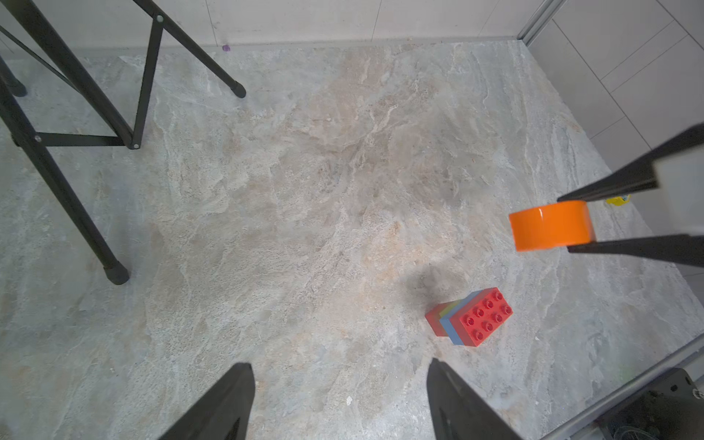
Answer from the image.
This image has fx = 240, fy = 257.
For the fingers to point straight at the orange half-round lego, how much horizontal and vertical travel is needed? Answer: right: 173 mm, up: 2 mm
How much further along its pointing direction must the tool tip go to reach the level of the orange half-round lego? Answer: 119 mm
